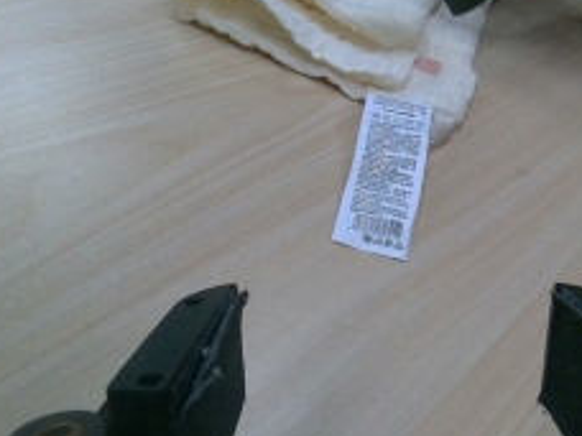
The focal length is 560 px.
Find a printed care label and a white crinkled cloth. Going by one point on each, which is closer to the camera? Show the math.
Printed care label: pixel (381, 197), depth: about 21.6 cm
White crinkled cloth: pixel (371, 36), depth: about 27.8 cm
Comparison: 21.6 < 27.8
Closer: printed care label
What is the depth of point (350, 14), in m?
0.27
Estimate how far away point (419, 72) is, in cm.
28.5
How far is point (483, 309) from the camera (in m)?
0.20
